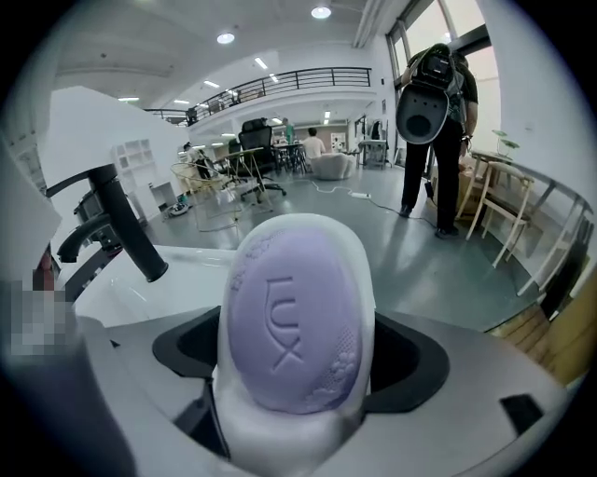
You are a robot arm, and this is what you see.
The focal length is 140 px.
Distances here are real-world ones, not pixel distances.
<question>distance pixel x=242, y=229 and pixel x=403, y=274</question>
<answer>It's about 129.9 cm.</answer>
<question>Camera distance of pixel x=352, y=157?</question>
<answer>I'd say 213.5 cm.</answer>
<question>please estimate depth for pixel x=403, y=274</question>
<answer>That's 66.3 cm.</answer>
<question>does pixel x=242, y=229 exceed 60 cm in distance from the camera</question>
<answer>Yep.</answer>
